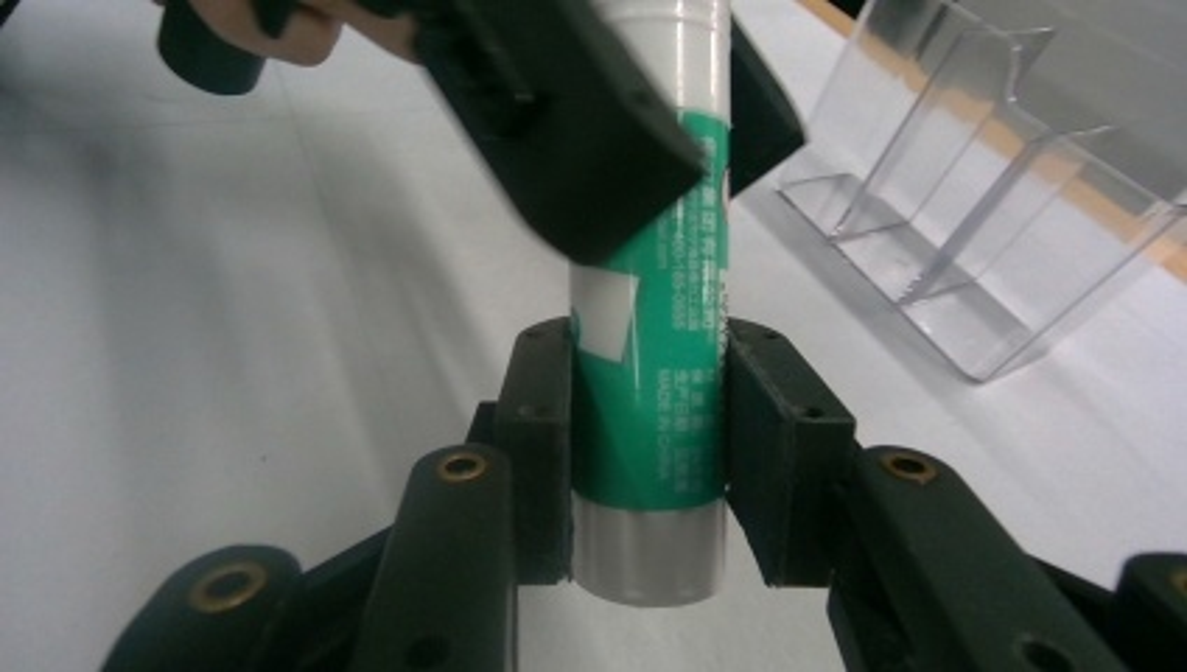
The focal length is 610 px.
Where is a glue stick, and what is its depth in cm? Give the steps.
Position in the image: (648, 298)
Opposite edges: (572, 302), (723, 304)
Span in the image = √((723 - 572)² + (304 - 302)²) = 151 px
Physical span ≈ 2.3 cm
Distance = focal length · physical span / span in the image = 610 · 2.3 / 151 = 9.3 cm
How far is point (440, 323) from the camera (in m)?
0.20
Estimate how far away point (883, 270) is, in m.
0.26
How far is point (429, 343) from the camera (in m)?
0.19
